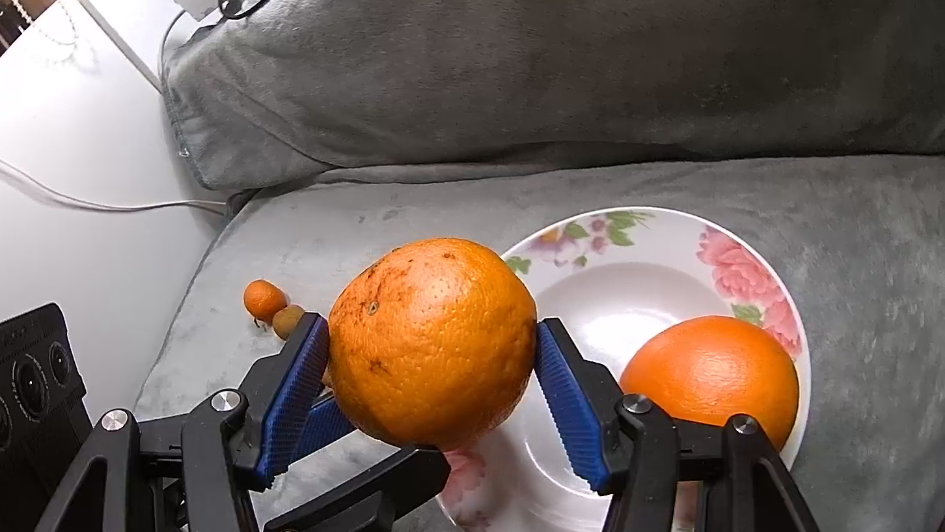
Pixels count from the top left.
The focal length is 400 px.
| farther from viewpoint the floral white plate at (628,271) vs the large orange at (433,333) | the floral white plate |
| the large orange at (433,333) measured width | 0.059 m |
